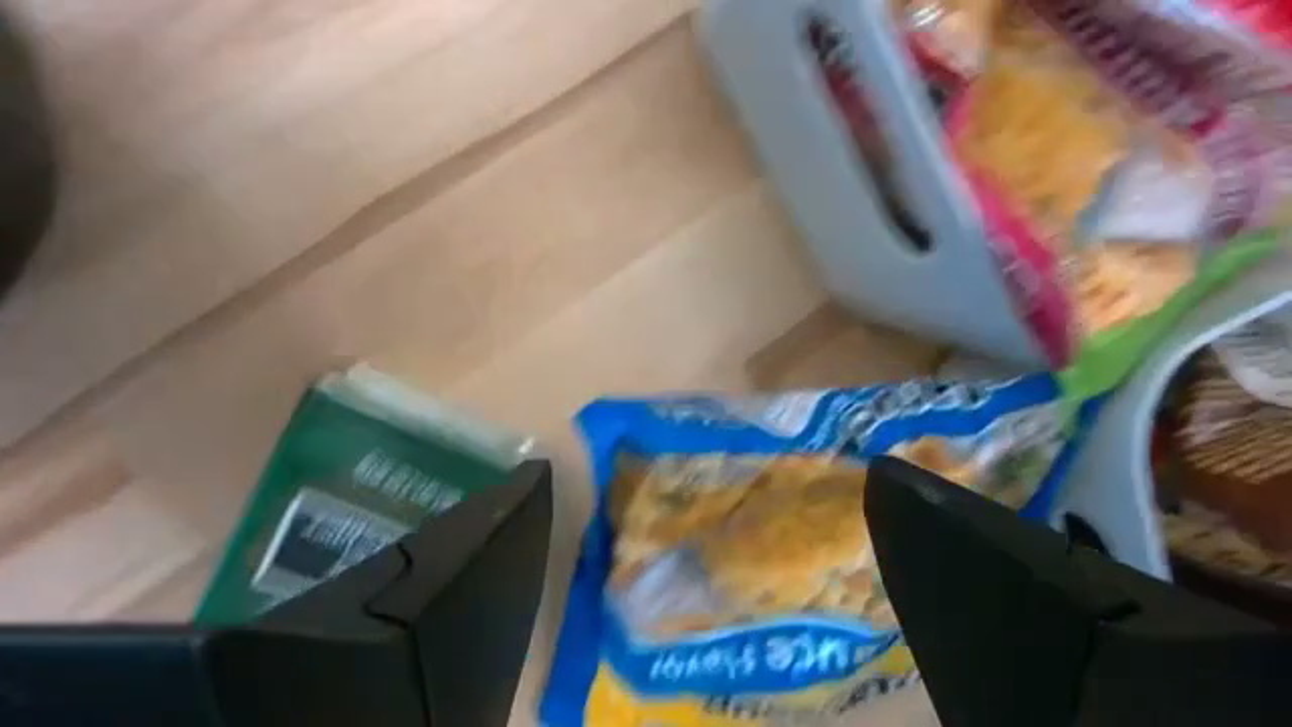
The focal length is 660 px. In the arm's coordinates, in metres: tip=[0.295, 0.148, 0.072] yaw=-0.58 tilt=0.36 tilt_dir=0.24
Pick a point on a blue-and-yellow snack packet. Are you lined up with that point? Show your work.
Blue-and-yellow snack packet: pixel (729, 633)
Going straight down, the gripper lands at: (677, 457)
Offset right in the picture ~ 0.015 m
Offset up in the picture ~ -0.044 m
Picture right, in the arm's axes = (cos(yaw), sin(yaw)) = (cos(-0.58), sin(-0.58)) = (0.836, -0.548)
Picture up, in the arm's axes = (-sin(yaw), cos(yaw)) = (0.548, 0.836)
Move = offset right * picture right + offset up * picture up = 0.015 * (0.836, -0.548) + (-0.044) * (0.548, 0.836) = (-0.012, -0.045) m
New position = tip + move = (0.295, 0.148) + (-0.012, -0.045) = (0.283, 0.103) m
Distance to move = sqrt((-0.012)**2 + (-0.045)**2) = 0.047 m
Lined up (within 0.02 m)? 0.047 >= 0.02, so no
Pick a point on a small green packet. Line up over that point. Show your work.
Small green packet: pixel (378, 461)
Going straight down, the gripper lands at: (677, 457)
Offset right in the picture ~ -0.060 m
Offset up in the picture ~ -0.005 m
Picture right, in the arm's axes = (cos(yaw), sin(yaw)) = (cos(-0.58), sin(-0.58)) = (0.836, -0.548)
Picture up, in the arm's axes = (-sin(yaw), cos(yaw)) = (0.548, 0.836)
Move = offset right * picture right + offset up * picture up = -0.060 * (0.836, -0.548) + (-0.005) * (0.548, 0.836) = (-0.053, 0.029) m
New position = tip + move = (0.295, 0.148) + (-0.053, 0.029) = (0.242, 0.177) m
Distance to move = sqrt((-0.053)**2 + 0.029**2) = 0.060 m
Lined up before the move (within 0.02 m)? 0.060 >= 0.02, so no
